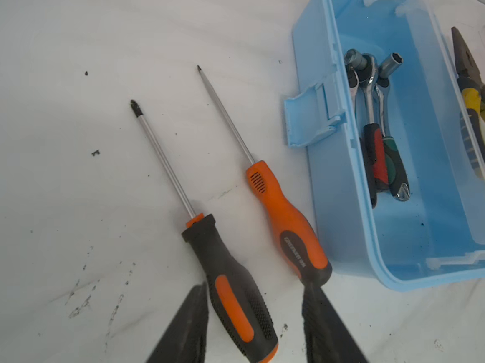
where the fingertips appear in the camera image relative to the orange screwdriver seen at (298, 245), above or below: below
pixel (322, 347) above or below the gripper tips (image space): below
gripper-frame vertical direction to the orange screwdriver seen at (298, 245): down
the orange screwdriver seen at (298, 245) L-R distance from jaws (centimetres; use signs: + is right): +3.3
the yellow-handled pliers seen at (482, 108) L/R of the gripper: right
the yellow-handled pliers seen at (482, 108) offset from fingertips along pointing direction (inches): 7.5
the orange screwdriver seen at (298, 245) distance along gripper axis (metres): 0.094
